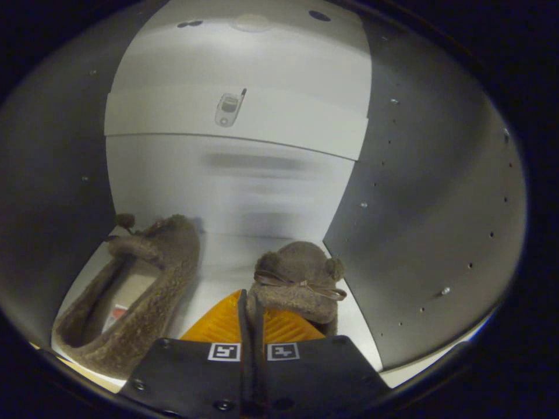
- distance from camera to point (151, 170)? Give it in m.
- Close to 0.197 m.
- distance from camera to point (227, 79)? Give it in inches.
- Close to 6.4 in.
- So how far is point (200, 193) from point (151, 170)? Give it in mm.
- My estimate is 75 mm.
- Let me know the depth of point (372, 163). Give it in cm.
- I'd estimate 21.3 cm.
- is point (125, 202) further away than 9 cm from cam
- yes
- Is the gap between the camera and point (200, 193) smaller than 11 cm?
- no
